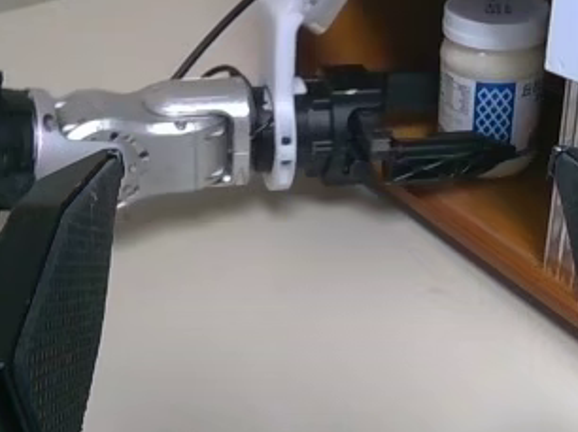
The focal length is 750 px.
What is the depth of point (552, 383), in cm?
31.0
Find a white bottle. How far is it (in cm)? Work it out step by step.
Location: (495, 29)
Endpoints: (440, 78), (540, 86)
Apparent span = sqrt((540 - 440)**2 + (86 - 78)**2) = 100 px
Real span ~ 4.9 cm
Depth = focal length * real span / apparent span = 750 * 4.9 / 100 = 36.8 cm
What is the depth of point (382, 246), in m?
0.398
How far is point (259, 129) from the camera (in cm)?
37.2
